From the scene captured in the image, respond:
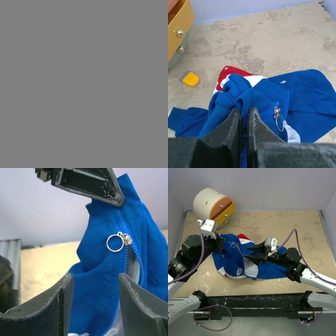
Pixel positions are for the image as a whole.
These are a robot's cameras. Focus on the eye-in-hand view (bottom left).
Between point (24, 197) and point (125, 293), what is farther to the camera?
point (24, 197)

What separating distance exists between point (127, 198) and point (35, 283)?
434 mm

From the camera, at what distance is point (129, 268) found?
219 millimetres

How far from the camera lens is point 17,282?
56.1 cm

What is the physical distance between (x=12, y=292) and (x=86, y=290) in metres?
0.35

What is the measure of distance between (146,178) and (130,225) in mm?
563

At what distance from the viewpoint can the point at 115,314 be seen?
0.24m

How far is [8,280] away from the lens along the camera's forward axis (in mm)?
532

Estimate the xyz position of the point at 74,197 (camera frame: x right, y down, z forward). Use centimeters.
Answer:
(-3.5, -20.1, 67.2)

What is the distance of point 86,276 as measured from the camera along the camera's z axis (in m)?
0.23

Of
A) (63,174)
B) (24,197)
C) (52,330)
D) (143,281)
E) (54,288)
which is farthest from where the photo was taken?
(24,197)

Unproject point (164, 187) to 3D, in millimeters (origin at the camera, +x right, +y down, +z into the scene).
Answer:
(336, -267, 726)

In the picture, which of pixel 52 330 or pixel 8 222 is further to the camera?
pixel 8 222

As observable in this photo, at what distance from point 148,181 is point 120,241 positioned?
58.8 cm

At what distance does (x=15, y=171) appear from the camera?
1.909 feet

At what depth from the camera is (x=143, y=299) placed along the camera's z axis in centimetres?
8.5

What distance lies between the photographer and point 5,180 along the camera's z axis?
1.942ft
